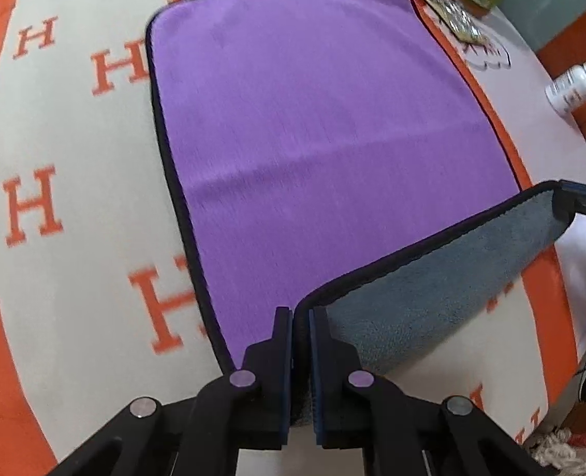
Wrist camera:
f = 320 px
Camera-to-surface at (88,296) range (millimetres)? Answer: Approx. 148mm.
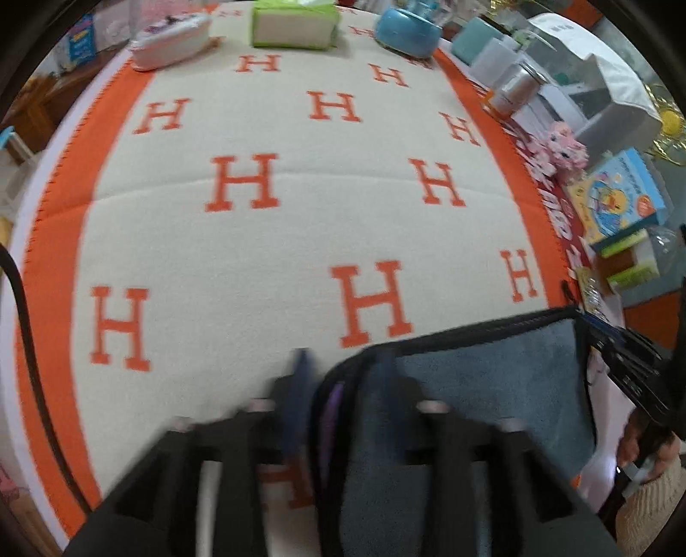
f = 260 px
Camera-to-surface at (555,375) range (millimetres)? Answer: Approx. 159mm.
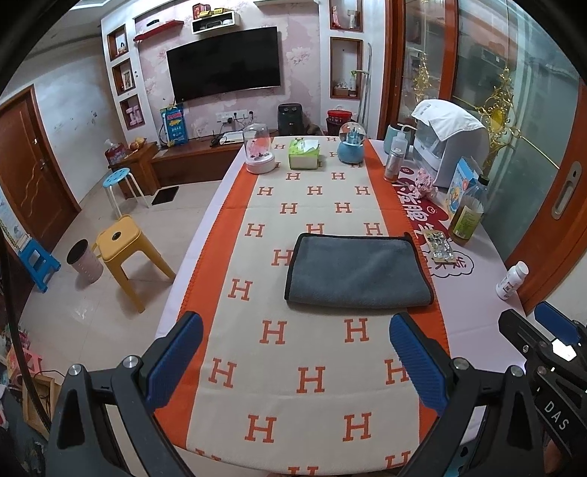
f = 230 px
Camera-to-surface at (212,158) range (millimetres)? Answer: Approx. 1994mm.
